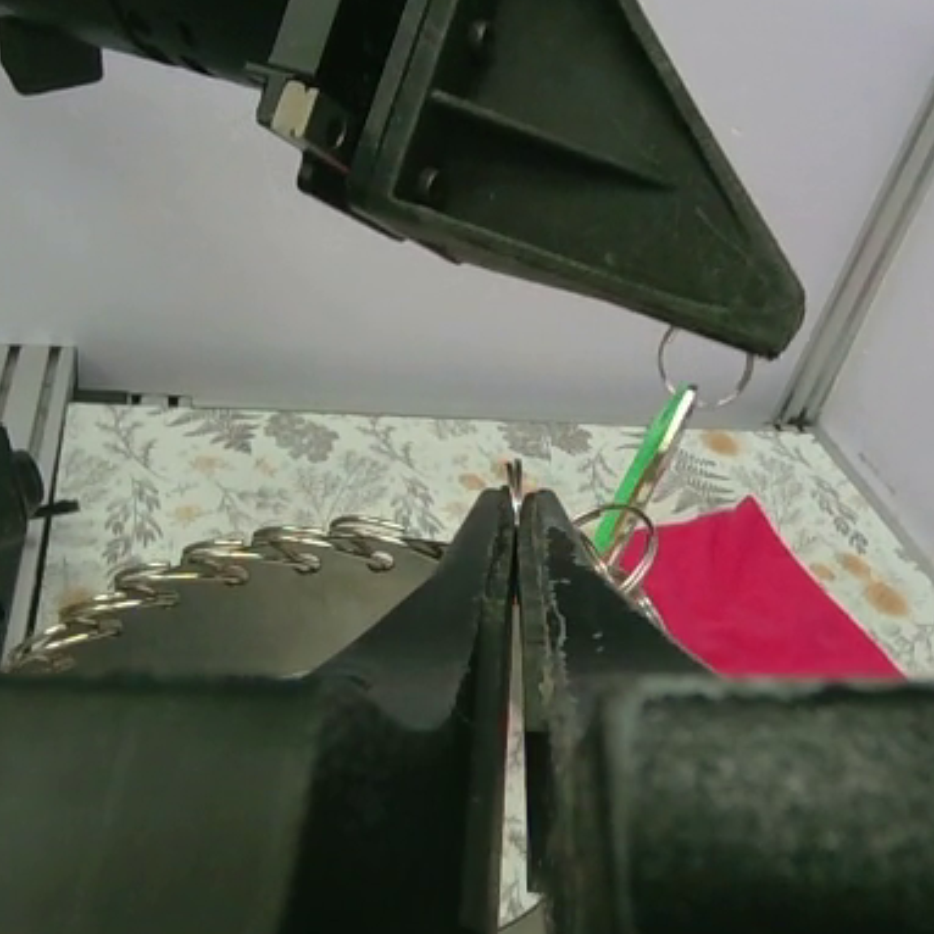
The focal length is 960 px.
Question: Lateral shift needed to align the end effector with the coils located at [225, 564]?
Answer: I'd say 4.8 cm left.

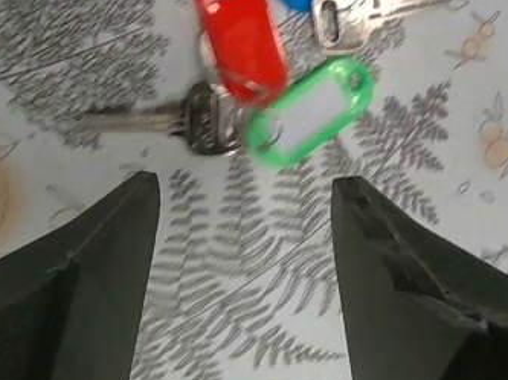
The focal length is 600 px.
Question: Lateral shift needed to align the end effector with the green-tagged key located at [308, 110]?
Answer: I'd say 2.1 cm right.

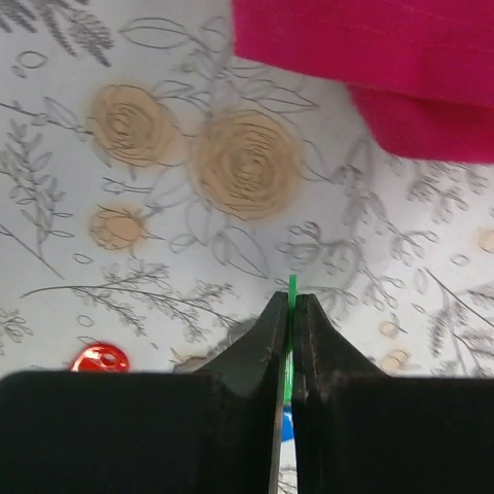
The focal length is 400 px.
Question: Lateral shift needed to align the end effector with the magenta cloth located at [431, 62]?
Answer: I'd say 3.6 cm right.

